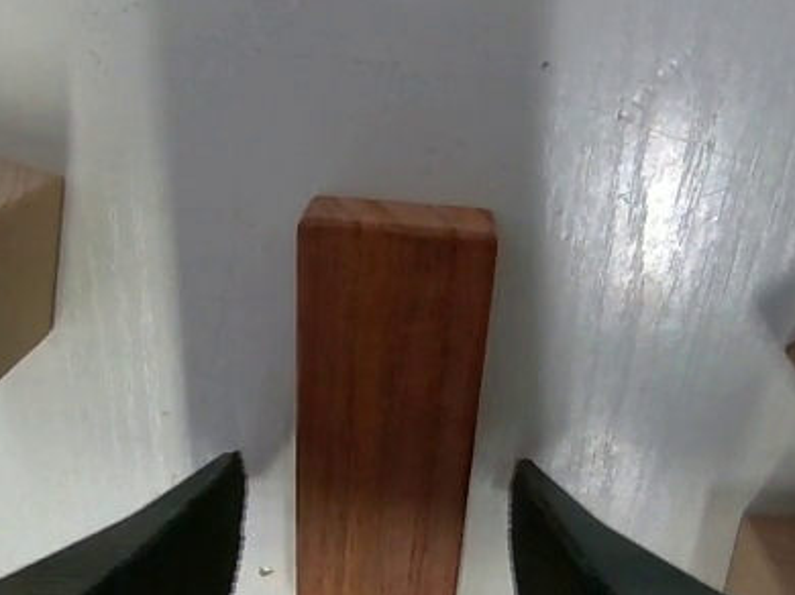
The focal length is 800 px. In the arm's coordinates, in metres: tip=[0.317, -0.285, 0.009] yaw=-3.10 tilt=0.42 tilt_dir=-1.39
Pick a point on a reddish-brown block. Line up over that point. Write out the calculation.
Reddish-brown block: pixel (392, 392)
Where the gripper would land: (373, 470)
Error right in the picture ≈ 0.005 m
Error up in the picture ≈ 0.023 m
Picture right, in the arm's axes = (cos(yaw), sin(yaw)) = (cos(-3.10), sin(-3.10)) = (-0.999, -0.042)
Picture up, in the arm's axes = (-sin(yaw), cos(yaw)) = (0.042, -0.999)
Move = error right × picture right + error up × picture up = 0.005 × (-0.999, -0.042) + 0.023 × (0.042, -0.999) = (-0.004, -0.023) m
New position = tip + move = (0.317, -0.285) + (-0.004, -0.023) = (0.313, -0.308) m
Length of the move = √((-0.004)² + (-0.023)²) = 0.023 m
Lined up before the move (within 0.02 m)? 0.023 ≥ 0.02, so no
